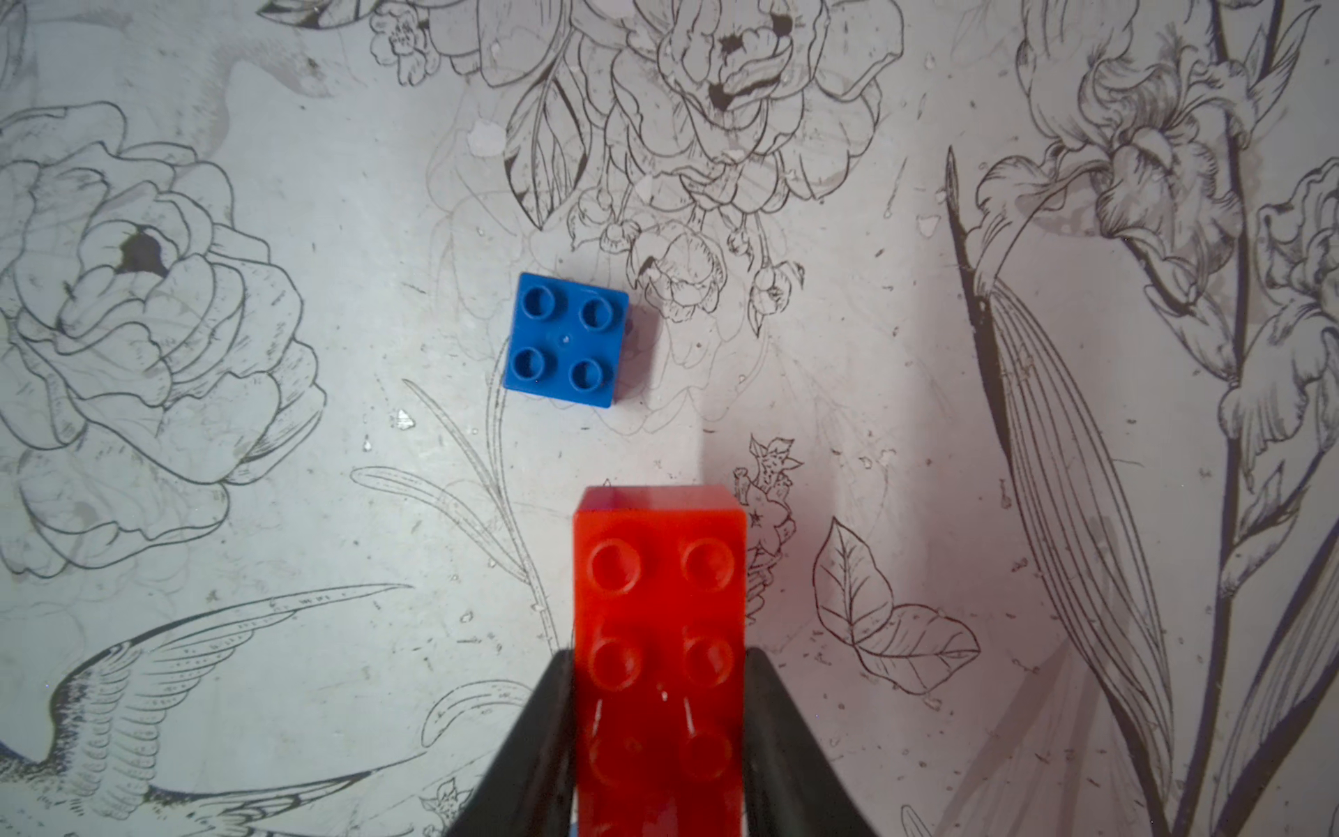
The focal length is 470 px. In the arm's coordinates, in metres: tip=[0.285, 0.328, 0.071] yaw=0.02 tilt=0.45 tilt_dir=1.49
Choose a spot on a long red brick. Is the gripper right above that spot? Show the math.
Long red brick: pixel (659, 579)
Where the gripper would land: (662, 677)
Error right in the image: about -0.001 m
Error up in the image: about 0.023 m
Image right, in the arm's axes = (cos(yaw), sin(yaw)) = (cos(0.02), sin(0.02)) = (1.000, 0.020)
Image up, in the arm's axes = (-sin(yaw), cos(yaw)) = (-0.020, 1.000)
Move = error right * image right + error up * image up = -0.001 * (1.000, 0.020) + 0.023 * (-0.020, 1.000) = (-0.001, 0.023) m
Goal = tip + move = (0.285, 0.328) + (-0.001, 0.023) = (0.284, 0.351) m
Distance to move = sqrt((-0.001)^2 + 0.023^2) = 0.023 m
Lined up (within 0.02 m)? 0.023 >= 0.02, so no
